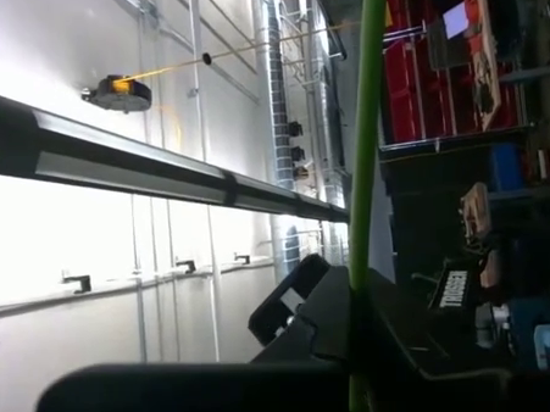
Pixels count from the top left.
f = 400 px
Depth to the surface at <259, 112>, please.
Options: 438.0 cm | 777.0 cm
438.0 cm

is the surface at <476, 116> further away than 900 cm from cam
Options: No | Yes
No

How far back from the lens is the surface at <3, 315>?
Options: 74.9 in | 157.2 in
74.9 in

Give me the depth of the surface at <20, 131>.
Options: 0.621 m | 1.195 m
1.195 m

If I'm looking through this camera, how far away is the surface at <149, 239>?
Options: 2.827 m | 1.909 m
2.827 m

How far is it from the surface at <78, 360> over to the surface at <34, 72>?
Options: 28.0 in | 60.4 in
60.4 in

